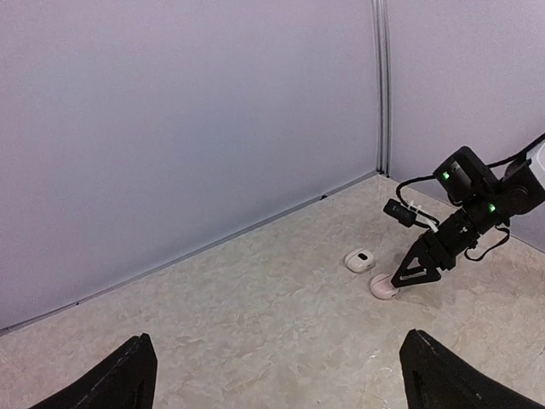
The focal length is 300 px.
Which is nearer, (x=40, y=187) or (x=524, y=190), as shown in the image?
(x=524, y=190)

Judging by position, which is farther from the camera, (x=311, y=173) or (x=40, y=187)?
(x=311, y=173)

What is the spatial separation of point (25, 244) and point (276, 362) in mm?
521

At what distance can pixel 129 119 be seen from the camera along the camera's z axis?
1.623 feet

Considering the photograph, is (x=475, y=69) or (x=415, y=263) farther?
(x=475, y=69)

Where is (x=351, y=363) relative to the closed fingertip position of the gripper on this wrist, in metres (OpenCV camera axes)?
(0.107, 0.169, 0.275)

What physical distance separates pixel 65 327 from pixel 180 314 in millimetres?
254

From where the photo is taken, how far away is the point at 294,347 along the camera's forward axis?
40.8 centimetres

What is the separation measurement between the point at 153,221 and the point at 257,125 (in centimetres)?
30.1

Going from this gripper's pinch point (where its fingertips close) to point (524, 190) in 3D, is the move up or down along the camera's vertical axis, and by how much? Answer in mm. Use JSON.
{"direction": "up", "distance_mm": 70}

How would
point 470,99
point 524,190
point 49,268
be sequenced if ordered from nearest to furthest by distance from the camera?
point 524,190 → point 49,268 → point 470,99

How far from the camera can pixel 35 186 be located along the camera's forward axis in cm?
43.4

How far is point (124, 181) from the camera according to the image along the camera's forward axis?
531mm

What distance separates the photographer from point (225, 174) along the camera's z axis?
0.64m

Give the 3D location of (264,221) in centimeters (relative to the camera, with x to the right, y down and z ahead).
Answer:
(-2.2, 4.1, 73.3)

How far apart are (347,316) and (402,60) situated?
66.9 centimetres

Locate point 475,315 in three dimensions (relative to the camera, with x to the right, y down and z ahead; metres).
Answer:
(0.326, 0.178, 0.387)

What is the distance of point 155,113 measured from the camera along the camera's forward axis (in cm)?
51.6

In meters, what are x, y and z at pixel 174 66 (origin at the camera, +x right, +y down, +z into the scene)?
(-0.185, -0.259, 0.499)

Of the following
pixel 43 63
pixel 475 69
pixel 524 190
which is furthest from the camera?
pixel 475 69

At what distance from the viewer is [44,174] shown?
437mm

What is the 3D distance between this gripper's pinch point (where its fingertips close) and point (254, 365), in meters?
0.34

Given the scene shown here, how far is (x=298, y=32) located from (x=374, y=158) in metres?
0.46

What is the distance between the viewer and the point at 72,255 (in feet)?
1.70

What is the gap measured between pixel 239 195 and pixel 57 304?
49.7 centimetres

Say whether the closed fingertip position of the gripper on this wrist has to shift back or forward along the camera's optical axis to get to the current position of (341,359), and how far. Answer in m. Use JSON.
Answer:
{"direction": "forward", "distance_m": 0.283}

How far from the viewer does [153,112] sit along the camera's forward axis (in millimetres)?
513
